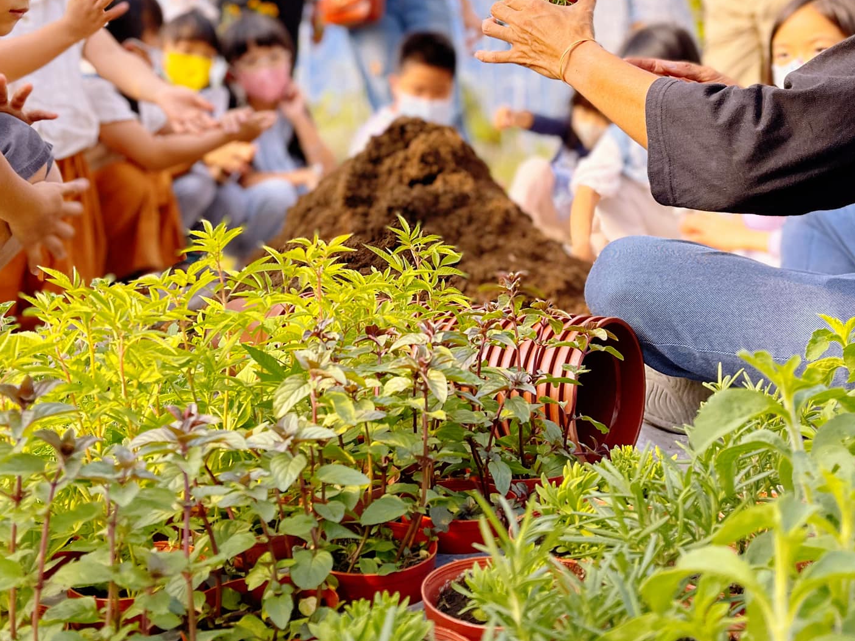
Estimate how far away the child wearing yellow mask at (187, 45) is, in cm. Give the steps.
Opposite edges: (194, 8), (195, 90)
Real size ≈ 38.4 cm
Size in pixels = √((195 - 194)² + (90 - 8)²) = 82 px
Focal length ≈ 1000 px
Distance = focal length · real size / size in pixels = 1000 · 38.4 / 82 = 468.3 cm
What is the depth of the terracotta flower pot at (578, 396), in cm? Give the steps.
Opposite edges: (484, 360), (643, 360)
Real size ≈ 27.8 cm
Size in pixels = 643 - 484 = 159 px
Distance = focal length · real size / size in pixels = 1000 · 27.8 / 159 = 174.8 cm
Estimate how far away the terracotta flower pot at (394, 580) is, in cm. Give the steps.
Opposite edges: (338, 596), (435, 568)
Real size ≈ 11.0 cm
Size in pixels = √((435 - 338)² + (596 - 568)²) = 101 px
Distance = focal length · real size / size in pixels = 1000 · 11.0 / 101 = 108.9 cm
